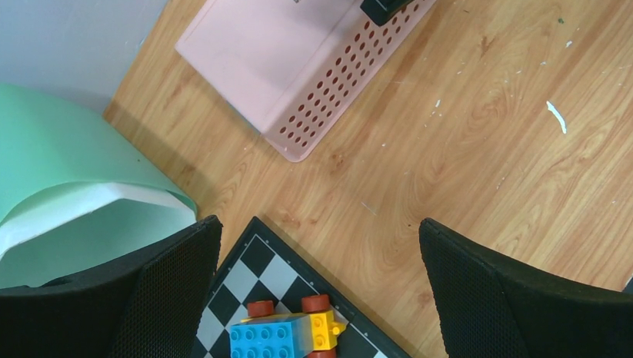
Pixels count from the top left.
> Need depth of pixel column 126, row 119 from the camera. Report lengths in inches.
21.7 inches
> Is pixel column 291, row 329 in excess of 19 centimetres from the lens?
yes
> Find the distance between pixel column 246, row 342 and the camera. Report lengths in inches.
11.3 inches
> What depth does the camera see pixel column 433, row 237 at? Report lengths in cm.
12.9 centimetres
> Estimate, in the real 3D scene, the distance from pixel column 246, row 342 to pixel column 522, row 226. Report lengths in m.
0.266 metres
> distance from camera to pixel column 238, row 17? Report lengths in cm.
34.0 centimetres
